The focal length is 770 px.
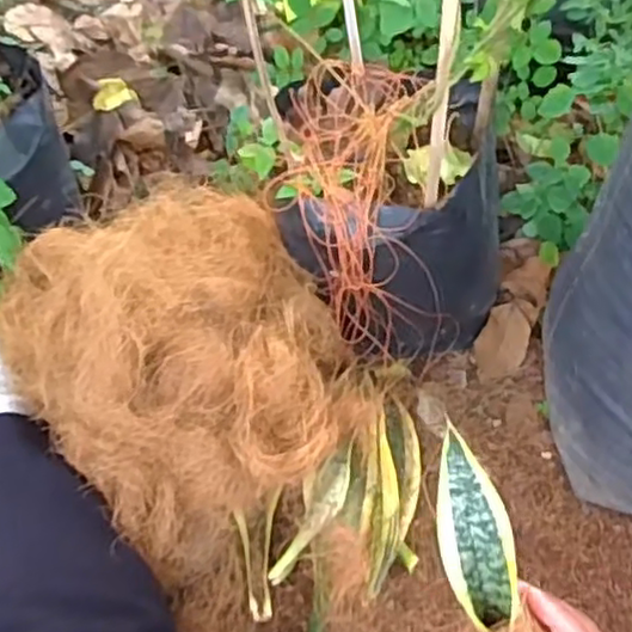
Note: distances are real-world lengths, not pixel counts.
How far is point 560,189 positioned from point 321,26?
387 millimetres

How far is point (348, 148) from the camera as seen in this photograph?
27.90 inches

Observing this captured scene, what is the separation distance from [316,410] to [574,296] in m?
0.258

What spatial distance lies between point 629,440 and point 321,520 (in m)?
0.282

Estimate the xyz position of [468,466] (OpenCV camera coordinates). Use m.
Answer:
(0.084, 0.083, 0.411)

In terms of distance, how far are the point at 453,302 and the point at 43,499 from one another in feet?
1.355

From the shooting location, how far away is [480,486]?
0.409m

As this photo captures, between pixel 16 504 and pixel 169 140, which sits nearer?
pixel 16 504

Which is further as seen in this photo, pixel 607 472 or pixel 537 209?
pixel 537 209

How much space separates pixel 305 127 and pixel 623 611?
1.743ft

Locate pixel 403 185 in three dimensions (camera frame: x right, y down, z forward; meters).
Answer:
(0.084, -0.121, 0.742)

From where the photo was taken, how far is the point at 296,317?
696 mm

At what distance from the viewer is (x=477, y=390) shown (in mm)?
809

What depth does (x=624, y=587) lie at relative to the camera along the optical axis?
2.174 ft

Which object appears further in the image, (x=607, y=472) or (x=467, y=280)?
(x=467, y=280)

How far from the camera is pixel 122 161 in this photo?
0.988 meters

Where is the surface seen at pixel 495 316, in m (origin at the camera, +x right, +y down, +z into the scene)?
(0.198, 0.001, 0.836)

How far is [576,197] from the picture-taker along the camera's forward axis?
0.819m

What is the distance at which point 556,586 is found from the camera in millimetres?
677

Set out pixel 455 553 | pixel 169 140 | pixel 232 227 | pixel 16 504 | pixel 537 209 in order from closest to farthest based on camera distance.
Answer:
pixel 455 553, pixel 16 504, pixel 232 227, pixel 537 209, pixel 169 140

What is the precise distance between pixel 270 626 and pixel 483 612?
0.951 ft

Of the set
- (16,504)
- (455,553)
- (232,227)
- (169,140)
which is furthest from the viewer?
(169,140)

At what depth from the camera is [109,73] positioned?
100.9 cm
